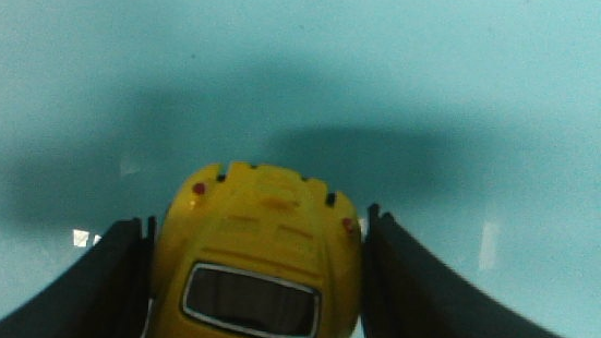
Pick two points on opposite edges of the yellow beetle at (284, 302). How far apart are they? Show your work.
Actual size: about 4.2 cm
Edges: (152, 283), (357, 313)
Size in the image = sqrt((357 - 152)^2 + (313 - 283)^2) = 207 px
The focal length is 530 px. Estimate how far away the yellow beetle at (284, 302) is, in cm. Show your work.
Depth = focal length * actual size / size in the image = 530 * 4.2 / 207 = 10.8 cm
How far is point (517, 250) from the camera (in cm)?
15.9
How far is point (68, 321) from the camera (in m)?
0.078
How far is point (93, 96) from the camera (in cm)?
14.8
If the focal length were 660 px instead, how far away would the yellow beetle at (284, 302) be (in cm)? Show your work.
Depth = focal length * actual size / size in the image = 660 * 4.2 / 207 = 13.4 cm
